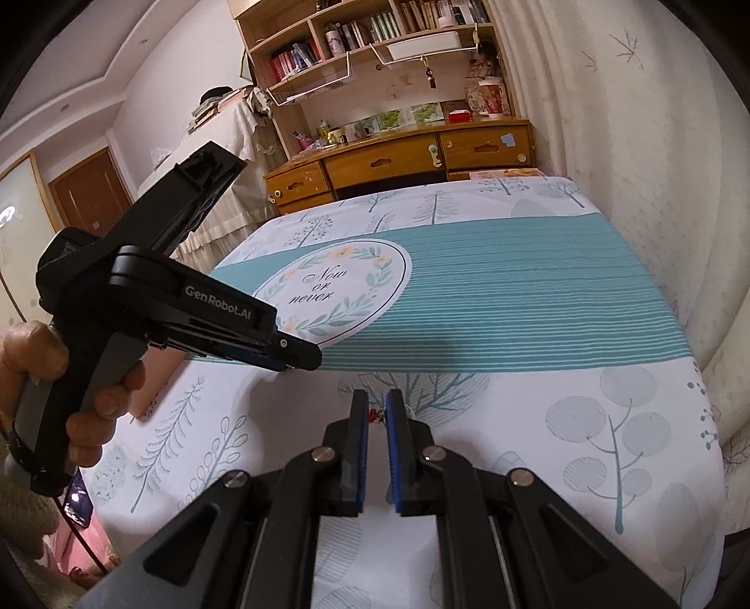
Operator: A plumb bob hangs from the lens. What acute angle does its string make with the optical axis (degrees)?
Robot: 55°
